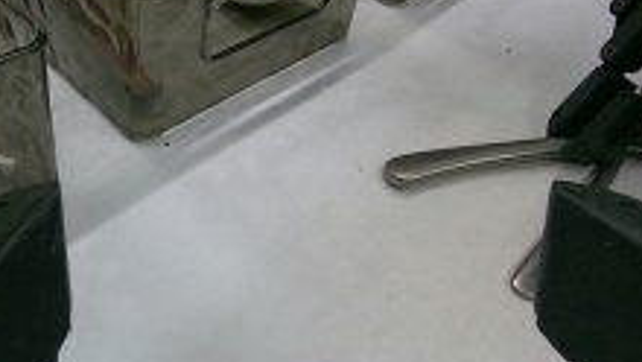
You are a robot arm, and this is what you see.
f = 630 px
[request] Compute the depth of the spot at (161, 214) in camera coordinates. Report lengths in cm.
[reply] 25.2 centimetres
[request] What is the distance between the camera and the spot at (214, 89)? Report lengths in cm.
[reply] 28.9 centimetres
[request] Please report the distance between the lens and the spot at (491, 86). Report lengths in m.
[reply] 0.357 metres
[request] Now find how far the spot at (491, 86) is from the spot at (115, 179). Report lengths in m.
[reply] 0.210 metres
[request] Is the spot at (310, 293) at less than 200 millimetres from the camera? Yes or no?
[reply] No
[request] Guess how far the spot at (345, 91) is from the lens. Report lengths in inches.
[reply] 12.9 inches
